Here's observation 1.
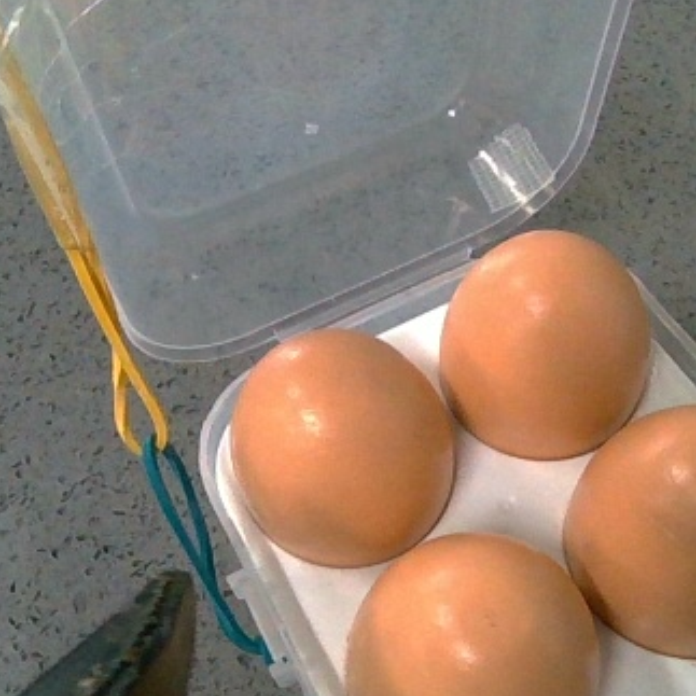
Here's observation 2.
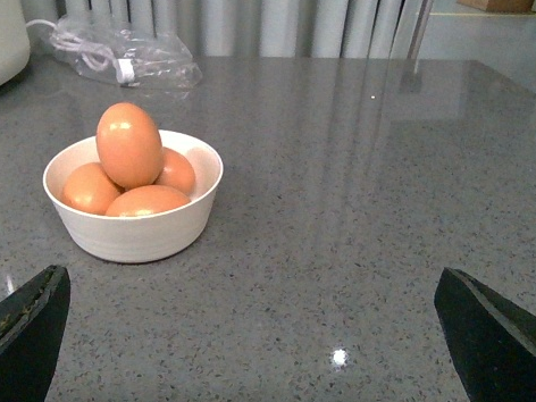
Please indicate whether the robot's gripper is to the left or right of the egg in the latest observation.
right
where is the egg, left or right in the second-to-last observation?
right
